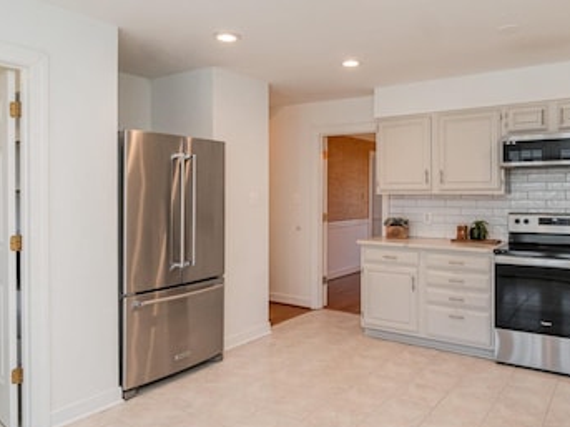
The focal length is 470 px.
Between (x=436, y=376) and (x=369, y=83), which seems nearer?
(x=436, y=376)

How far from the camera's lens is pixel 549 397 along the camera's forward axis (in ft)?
9.87

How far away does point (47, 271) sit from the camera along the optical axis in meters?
2.88

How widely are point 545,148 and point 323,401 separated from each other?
2593 millimetres

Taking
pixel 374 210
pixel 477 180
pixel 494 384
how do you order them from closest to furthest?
pixel 494 384, pixel 477 180, pixel 374 210

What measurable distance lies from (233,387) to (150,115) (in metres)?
2.69

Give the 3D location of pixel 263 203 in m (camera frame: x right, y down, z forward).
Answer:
(-0.19, -0.10, 4.57)

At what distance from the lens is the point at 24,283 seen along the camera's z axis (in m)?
2.84

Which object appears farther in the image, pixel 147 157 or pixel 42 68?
pixel 147 157

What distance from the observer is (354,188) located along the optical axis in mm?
8038

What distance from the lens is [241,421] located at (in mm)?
2903

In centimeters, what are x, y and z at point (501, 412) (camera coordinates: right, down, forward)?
(136, 124, 284)

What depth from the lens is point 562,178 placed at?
380cm

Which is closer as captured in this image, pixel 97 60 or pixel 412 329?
pixel 97 60

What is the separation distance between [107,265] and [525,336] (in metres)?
3.10

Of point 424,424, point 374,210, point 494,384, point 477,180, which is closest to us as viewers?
point 424,424

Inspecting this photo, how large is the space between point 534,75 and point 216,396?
3556 mm

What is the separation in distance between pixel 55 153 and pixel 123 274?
891mm

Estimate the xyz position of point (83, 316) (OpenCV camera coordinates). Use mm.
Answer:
(-1233, 637, 3071)

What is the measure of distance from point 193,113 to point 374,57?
5.52ft

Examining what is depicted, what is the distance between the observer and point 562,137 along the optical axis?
347 centimetres

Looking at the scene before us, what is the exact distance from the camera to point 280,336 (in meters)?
4.53

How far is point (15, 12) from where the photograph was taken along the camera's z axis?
2688mm
